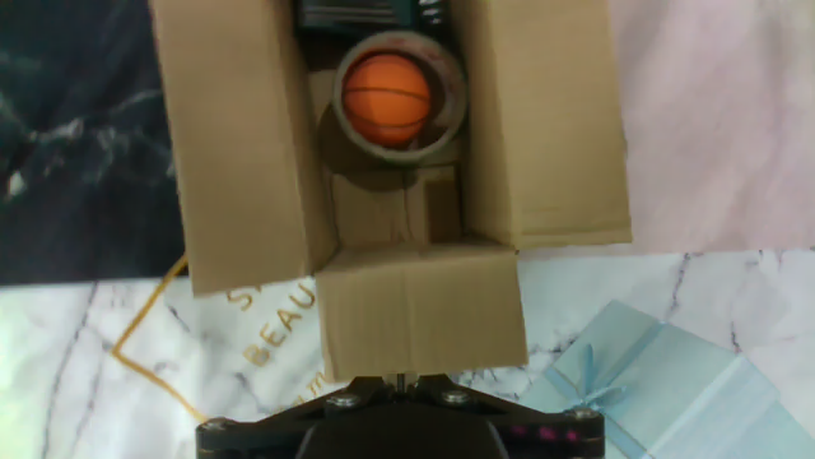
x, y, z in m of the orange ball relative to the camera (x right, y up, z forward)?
[-0.016, 0.085, 0.368]
